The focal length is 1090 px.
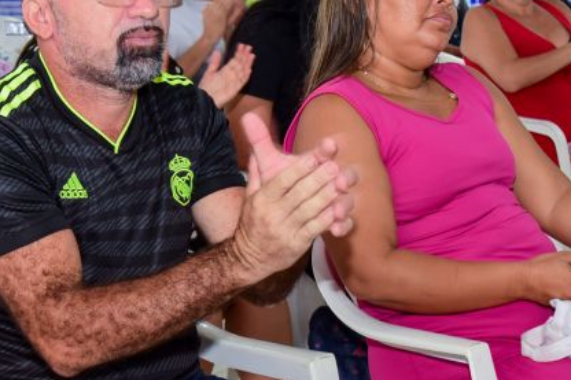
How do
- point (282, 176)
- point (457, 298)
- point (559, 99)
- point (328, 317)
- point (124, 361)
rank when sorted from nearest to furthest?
point (282, 176) → point (124, 361) → point (457, 298) → point (328, 317) → point (559, 99)

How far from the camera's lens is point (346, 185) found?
1.36 meters

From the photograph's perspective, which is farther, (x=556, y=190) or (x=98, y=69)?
(x=556, y=190)

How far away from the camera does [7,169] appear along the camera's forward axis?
5.21 feet

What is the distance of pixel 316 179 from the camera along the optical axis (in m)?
1.35

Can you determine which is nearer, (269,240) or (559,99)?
(269,240)

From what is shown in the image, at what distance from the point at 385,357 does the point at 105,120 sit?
30.5 inches

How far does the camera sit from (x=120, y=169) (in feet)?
5.67

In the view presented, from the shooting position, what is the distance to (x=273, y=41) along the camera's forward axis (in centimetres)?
286

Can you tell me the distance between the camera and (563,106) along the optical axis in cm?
364

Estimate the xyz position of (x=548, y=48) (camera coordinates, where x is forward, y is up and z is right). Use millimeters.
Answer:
(3661, 470, 870)

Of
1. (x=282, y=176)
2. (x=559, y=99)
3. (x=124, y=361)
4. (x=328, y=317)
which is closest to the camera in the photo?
(x=282, y=176)

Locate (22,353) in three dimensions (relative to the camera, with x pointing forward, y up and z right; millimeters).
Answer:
(1653, -248, -399)

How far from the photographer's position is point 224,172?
74.2 inches

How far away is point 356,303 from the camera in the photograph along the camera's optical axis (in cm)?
222

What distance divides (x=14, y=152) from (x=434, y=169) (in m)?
0.83

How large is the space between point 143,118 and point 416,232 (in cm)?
60

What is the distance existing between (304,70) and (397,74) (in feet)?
2.18

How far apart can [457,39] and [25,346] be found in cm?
365

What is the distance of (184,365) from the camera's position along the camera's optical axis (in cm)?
179

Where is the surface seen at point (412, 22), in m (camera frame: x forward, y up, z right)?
(2.15, 0.33, 0.25)

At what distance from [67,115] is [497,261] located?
0.84 meters
